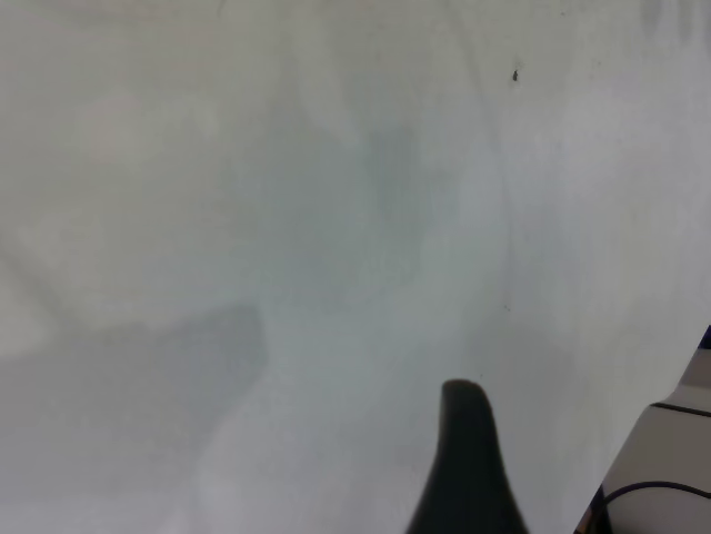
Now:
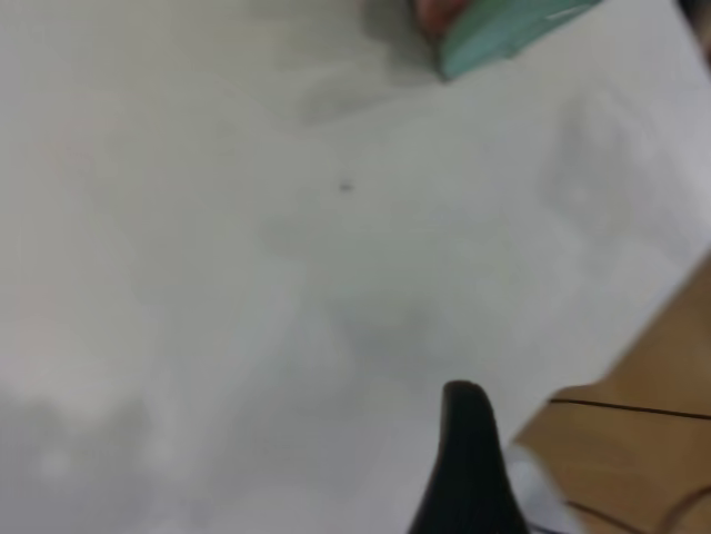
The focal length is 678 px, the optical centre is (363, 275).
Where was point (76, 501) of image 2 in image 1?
out of view
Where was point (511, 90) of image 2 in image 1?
out of view
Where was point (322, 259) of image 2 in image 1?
[469, 194]
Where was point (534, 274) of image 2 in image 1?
[653, 249]
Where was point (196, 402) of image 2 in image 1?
[265, 459]
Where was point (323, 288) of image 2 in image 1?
[464, 246]
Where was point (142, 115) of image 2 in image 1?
out of view
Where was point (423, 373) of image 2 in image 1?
[546, 389]
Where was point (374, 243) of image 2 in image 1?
[528, 176]
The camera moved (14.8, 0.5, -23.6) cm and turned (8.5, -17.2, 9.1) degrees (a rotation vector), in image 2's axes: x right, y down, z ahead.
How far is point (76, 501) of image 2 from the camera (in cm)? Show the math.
Match in image 1: out of view, so can't triangulate
Estimated depth ≈ 39.0 cm
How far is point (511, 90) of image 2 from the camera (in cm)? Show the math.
Match in image 1: out of view, so can't triangulate
Estimated depth ≈ 60.5 cm
